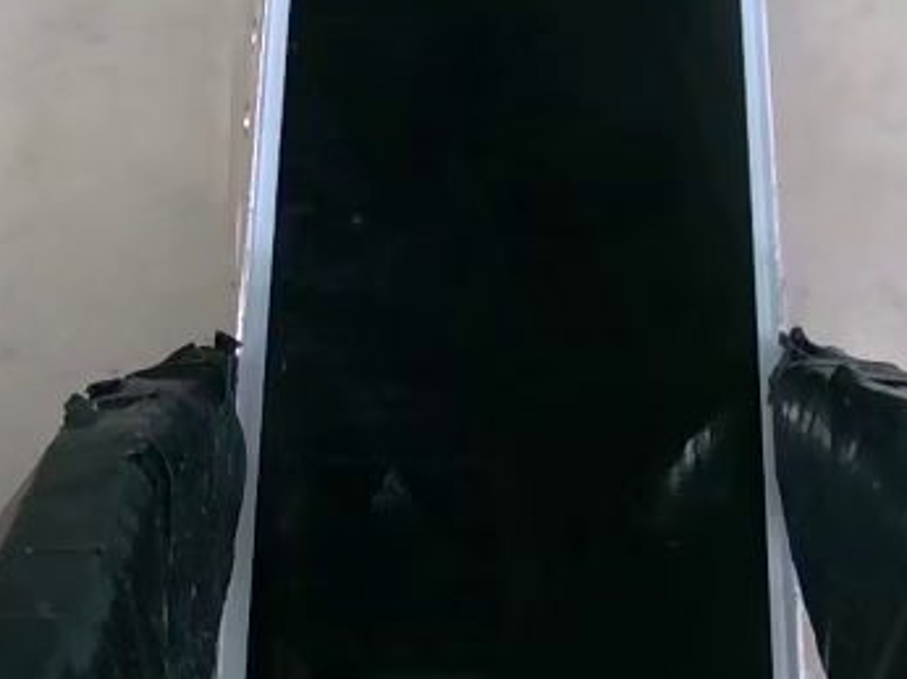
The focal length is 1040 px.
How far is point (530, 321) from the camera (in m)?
0.099
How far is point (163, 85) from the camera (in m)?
0.115
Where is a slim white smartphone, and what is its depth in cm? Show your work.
Pixel: (509, 365)
Edges: (245, 336), (777, 336)
Apparent size = 777 - 245 = 532 px
Actual size: about 5.2 cm
Distance from the camera = focal length * actual size / apparent size = 1040 * 5.2 / 532 = 10.2 cm
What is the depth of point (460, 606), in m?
0.093
